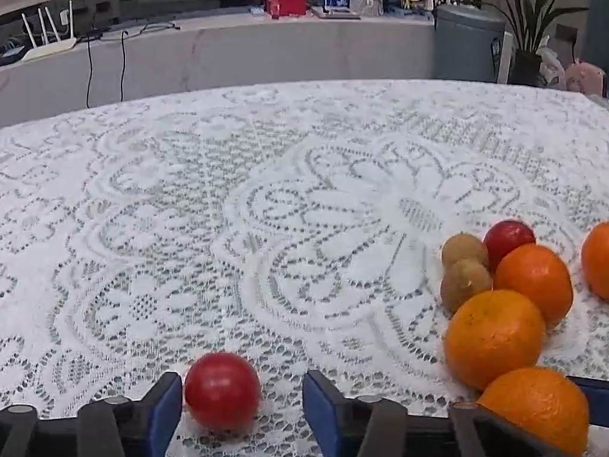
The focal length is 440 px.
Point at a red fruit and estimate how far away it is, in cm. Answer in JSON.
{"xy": [220, 389], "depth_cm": 15.9}
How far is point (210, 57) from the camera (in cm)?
136.6
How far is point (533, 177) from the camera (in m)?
0.30
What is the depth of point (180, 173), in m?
0.33
